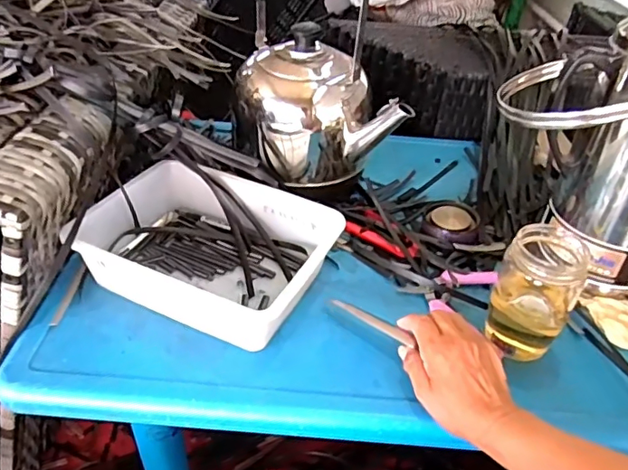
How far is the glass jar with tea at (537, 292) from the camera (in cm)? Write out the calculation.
Endpoints: (567, 231), (505, 356)
True size ≈ 14.4 cm
Size in the image = √((567 − 505)² + (356 − 231)²) = 140 px
Focal length ≈ 530 px
Distance from the camera = focal length × true size / size in the image = 530 × 14.4 / 140 = 54.5 cm
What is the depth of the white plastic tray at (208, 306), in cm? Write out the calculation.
Endpoints: (91, 207), (304, 295)
True size ≈ 27.6 cm
Size in the image = √((304 − 91)² + (295 − 207)²) = 230 px
Distance from the camera = focal length × true size / size in the image = 530 × 27.6 / 230 = 63.6 cm
